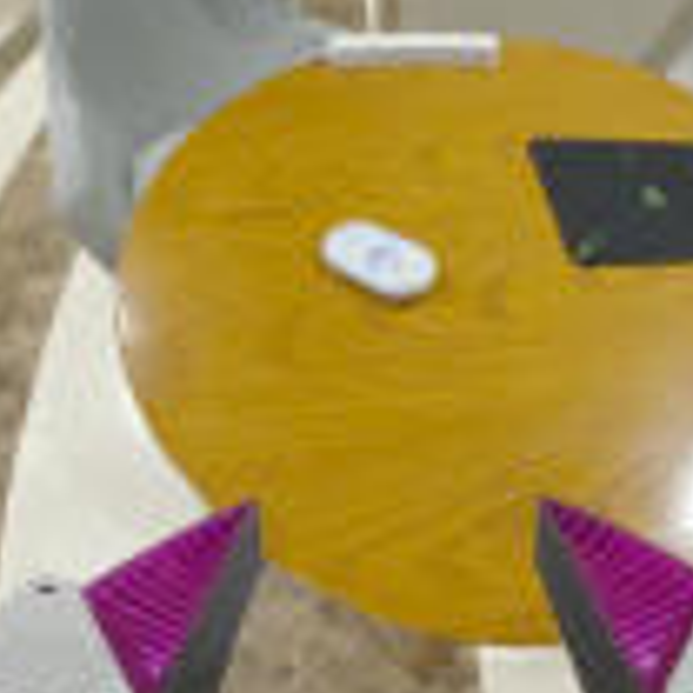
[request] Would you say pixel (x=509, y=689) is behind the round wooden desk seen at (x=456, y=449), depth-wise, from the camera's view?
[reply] yes
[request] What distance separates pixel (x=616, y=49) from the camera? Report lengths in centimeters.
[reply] 115.2 centimeters
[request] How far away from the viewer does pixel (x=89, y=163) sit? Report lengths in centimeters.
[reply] 89.3 centimeters
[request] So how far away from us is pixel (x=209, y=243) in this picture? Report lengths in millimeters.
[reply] 541 millimeters
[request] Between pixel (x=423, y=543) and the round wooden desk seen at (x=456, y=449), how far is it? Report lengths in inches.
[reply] 2.9 inches
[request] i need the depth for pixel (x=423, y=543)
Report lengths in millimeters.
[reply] 361 millimeters
